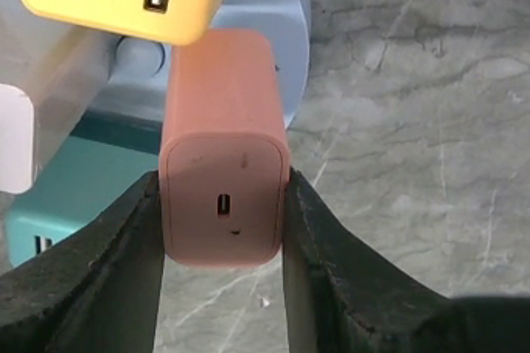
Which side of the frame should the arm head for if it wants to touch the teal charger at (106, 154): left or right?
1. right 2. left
2

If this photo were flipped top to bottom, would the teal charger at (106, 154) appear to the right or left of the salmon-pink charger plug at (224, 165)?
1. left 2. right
1

